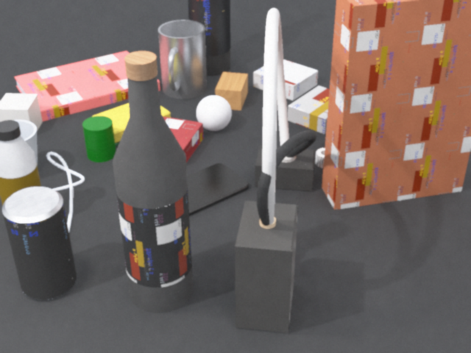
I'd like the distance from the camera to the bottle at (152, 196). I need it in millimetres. roughly 710 mm
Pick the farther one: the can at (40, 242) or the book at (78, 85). the book
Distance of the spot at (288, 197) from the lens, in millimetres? roughly 987 mm
